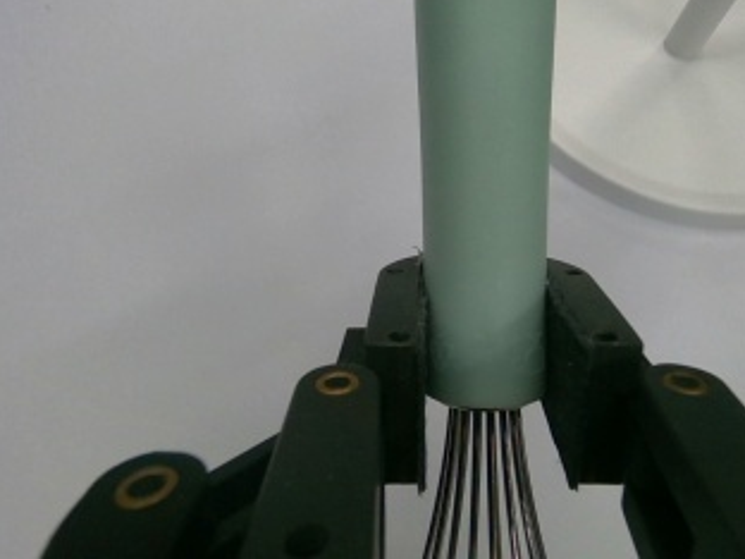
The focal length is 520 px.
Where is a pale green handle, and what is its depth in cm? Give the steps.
Pixel: (485, 25)
Endpoints: (423, 197), (545, 197)
Size in the image = 545 - 423 = 122 px
Real size ≈ 2.0 cm
Depth = focal length * real size / size in the image = 520 * 2.0 / 122 = 8.5 cm
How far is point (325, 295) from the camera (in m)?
0.206
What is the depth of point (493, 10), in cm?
7.9
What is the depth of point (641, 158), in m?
0.240
